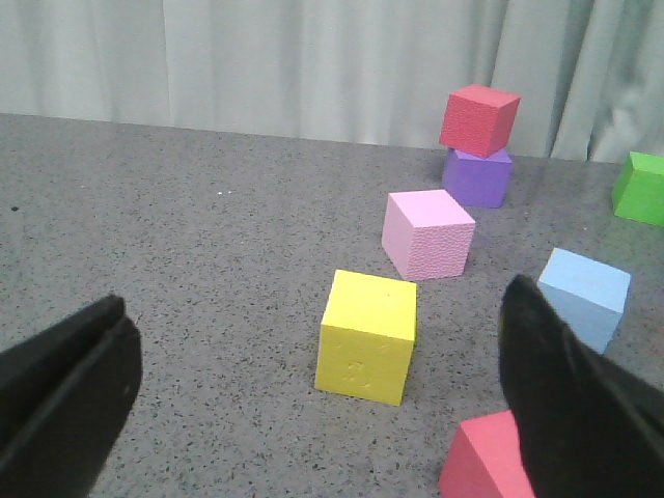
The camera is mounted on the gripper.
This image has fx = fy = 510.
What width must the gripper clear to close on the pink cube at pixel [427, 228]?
86 mm

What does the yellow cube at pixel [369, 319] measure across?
59 mm

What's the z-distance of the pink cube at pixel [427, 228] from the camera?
442 mm

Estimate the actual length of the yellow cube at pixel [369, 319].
83 mm

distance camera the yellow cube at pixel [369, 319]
331 mm

